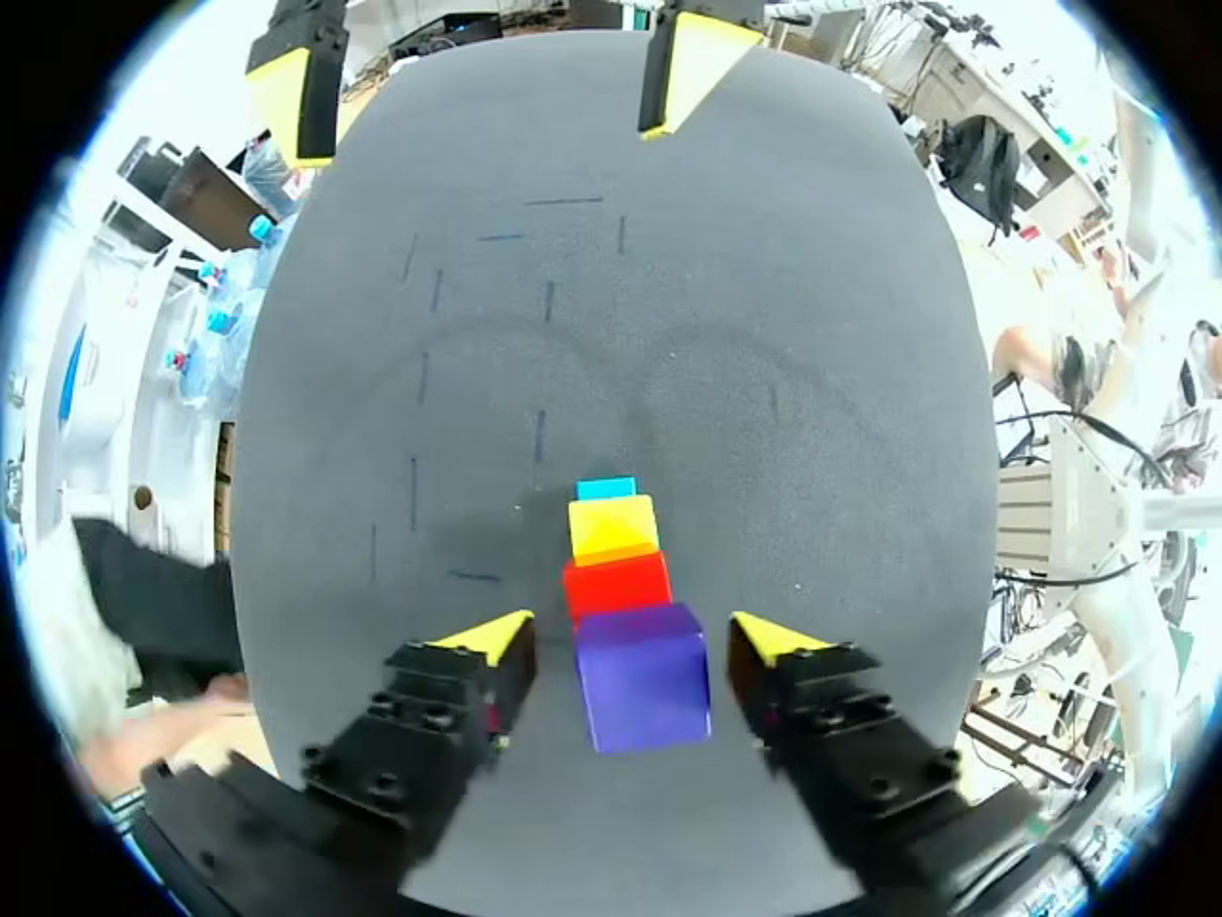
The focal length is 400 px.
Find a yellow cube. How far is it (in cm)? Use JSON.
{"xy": [613, 530], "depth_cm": 14.7}
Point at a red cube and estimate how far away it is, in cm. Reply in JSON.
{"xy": [631, 583], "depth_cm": 11.6}
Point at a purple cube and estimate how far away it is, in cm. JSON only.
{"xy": [642, 663], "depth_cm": 8.7}
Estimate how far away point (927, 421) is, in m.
0.247
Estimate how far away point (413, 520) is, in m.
0.229
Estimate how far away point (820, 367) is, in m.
0.247
